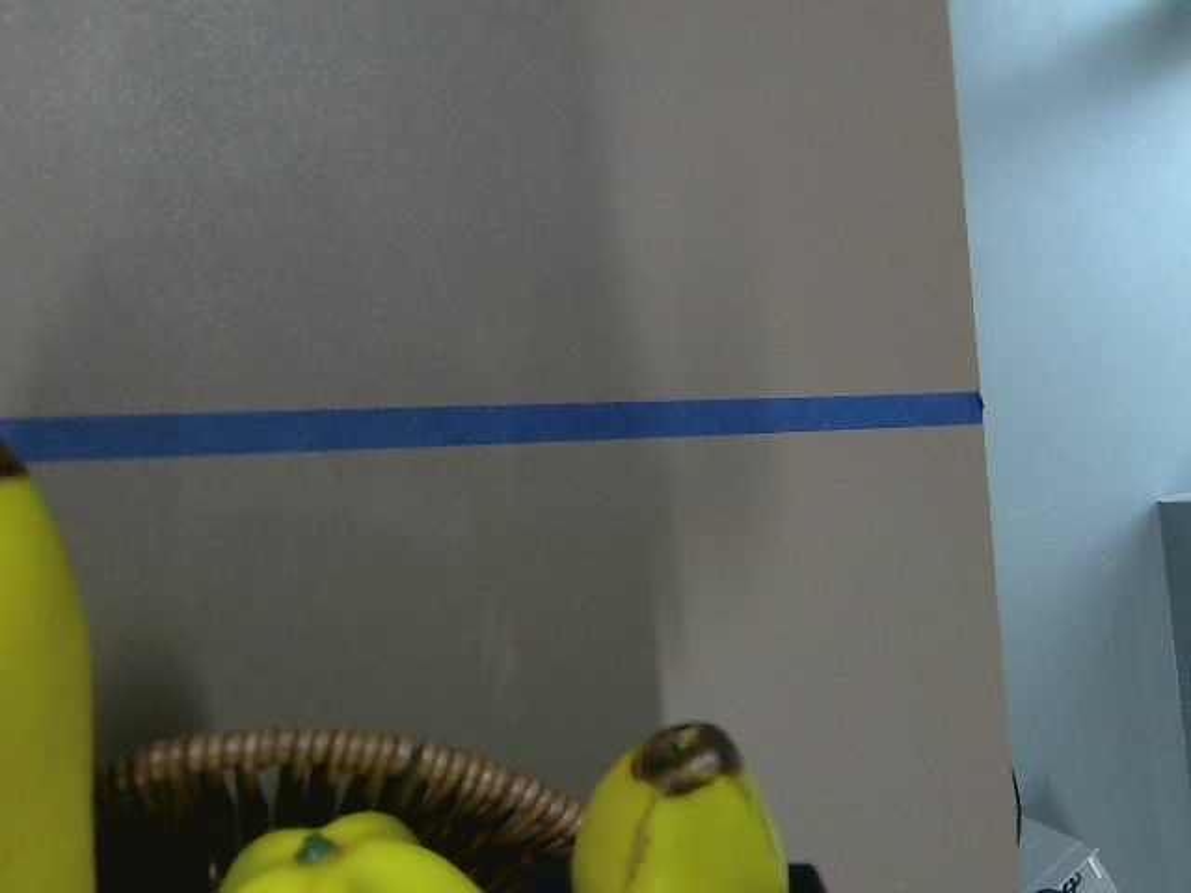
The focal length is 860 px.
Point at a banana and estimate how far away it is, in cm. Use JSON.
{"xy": [676, 819], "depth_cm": 12.8}
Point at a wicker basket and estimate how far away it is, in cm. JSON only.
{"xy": [179, 804], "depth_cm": 16.3}
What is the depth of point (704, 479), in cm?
23.9
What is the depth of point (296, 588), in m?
0.206
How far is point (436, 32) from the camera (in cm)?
22.6
